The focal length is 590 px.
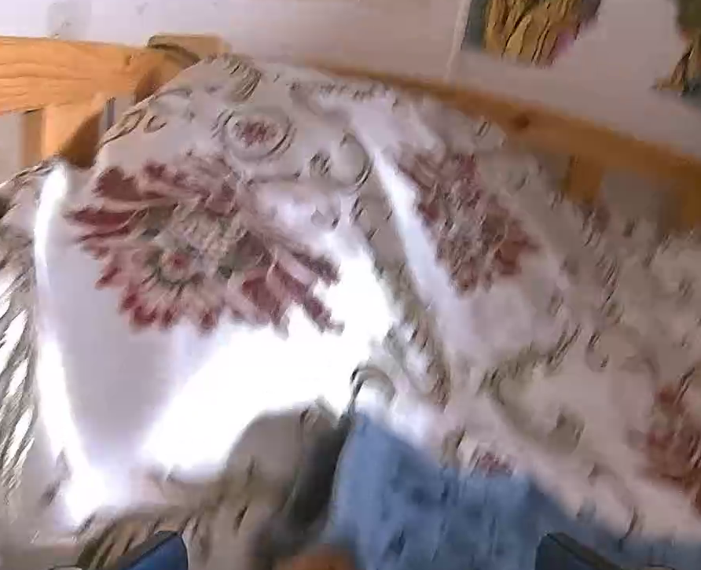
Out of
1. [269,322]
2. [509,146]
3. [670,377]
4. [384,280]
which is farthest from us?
[509,146]

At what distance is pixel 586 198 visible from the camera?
760 mm

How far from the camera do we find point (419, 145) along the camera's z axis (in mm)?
539

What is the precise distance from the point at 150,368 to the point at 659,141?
0.840 meters

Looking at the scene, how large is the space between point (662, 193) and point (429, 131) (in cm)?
40.5

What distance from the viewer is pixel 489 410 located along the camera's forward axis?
34.7cm

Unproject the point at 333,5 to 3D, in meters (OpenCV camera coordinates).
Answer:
(-0.024, -0.386, 0.735)

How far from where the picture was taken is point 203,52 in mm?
662

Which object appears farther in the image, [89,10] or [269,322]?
[89,10]

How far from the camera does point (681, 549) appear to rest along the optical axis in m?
0.222

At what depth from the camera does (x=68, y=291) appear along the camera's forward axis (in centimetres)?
20.4

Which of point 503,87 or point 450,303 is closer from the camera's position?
point 450,303

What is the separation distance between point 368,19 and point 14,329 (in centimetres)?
71.0

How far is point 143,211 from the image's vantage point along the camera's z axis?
279mm

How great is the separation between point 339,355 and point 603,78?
70.0 centimetres

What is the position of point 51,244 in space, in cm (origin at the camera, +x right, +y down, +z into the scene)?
(-12.6, -2.2, 22.4)

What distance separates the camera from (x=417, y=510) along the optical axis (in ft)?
0.691

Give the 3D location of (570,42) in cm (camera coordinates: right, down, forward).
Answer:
(30.6, -36.1, 74.8)

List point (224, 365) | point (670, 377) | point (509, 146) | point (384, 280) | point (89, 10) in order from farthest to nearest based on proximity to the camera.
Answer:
1. point (89, 10)
2. point (509, 146)
3. point (670, 377)
4. point (384, 280)
5. point (224, 365)

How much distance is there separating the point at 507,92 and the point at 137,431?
738 mm

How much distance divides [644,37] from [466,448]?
745 millimetres

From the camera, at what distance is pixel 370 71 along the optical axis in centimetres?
75.0

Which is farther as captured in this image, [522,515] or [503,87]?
[503,87]
